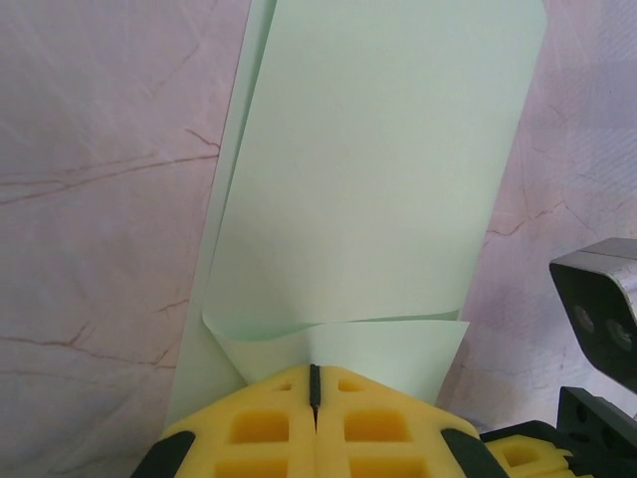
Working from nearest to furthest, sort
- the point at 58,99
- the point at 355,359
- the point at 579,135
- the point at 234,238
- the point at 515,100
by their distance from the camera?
1. the point at 58,99
2. the point at 234,238
3. the point at 355,359
4. the point at 515,100
5. the point at 579,135

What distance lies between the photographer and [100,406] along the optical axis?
6.5 cm

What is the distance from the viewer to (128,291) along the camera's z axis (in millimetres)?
64

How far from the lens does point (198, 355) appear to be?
0.246 ft

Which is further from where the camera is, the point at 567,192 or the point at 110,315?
the point at 567,192

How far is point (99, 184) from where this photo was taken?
0.058 meters

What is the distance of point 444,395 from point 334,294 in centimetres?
7.7

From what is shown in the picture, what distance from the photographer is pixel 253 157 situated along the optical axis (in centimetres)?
7.4

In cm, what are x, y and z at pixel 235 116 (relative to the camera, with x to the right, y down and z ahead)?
(-1.4, -2.2, 7.0)

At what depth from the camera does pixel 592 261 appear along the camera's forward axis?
0.394ft

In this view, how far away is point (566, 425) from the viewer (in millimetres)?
157

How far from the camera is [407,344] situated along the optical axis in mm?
118

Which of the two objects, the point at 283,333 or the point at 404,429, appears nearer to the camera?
the point at 404,429

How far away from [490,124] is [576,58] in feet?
0.228

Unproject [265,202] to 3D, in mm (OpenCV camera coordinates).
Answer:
(-9, -7, 78)

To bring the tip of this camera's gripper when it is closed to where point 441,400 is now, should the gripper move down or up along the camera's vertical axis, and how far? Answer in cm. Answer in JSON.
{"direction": "down", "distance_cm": 2.3}

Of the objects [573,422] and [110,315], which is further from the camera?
[573,422]

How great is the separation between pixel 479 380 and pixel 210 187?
0.463ft

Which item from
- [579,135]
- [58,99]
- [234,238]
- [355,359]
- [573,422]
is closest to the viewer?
[58,99]

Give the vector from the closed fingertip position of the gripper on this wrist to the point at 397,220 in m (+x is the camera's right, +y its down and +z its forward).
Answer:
(0.022, -0.040, 0.012)

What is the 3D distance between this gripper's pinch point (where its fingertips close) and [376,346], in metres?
0.024

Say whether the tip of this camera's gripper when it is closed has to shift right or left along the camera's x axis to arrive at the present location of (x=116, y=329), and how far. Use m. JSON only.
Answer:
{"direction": "left", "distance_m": 0.033}

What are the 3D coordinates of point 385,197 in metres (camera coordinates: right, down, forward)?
(0.019, -0.011, 0.100)

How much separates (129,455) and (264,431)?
25mm

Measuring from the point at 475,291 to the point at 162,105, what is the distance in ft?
0.396

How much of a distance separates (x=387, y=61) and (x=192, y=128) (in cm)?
5.1

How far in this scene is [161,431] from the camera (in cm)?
7.3
